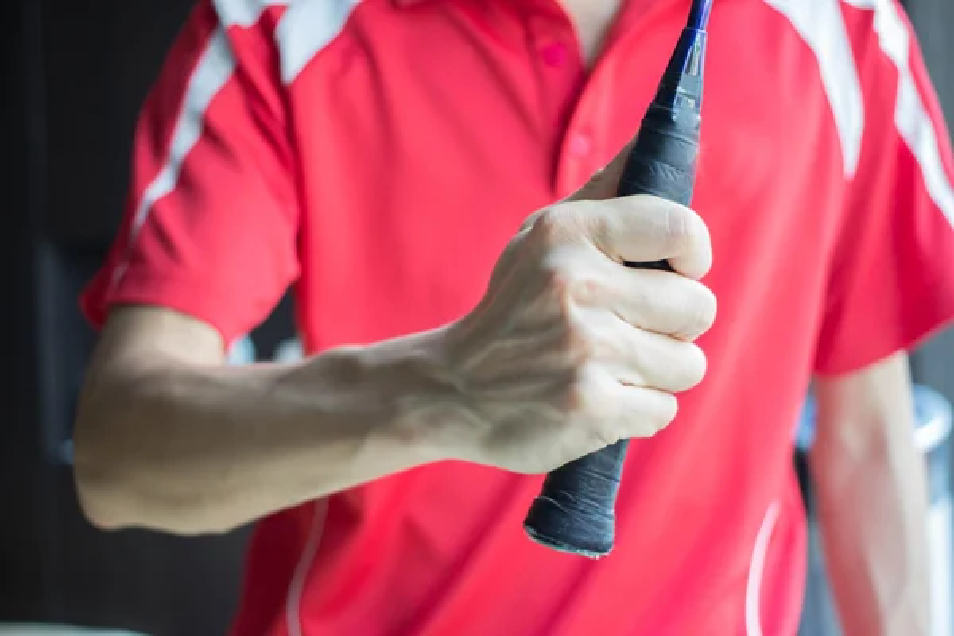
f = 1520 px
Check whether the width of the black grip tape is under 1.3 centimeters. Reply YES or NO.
NO.
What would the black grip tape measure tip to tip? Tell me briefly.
16.8 centimeters, roughly.
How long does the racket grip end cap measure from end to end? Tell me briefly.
I make the racket grip end cap about 3.3 centimeters.
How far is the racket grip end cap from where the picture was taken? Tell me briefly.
56.4 centimeters.
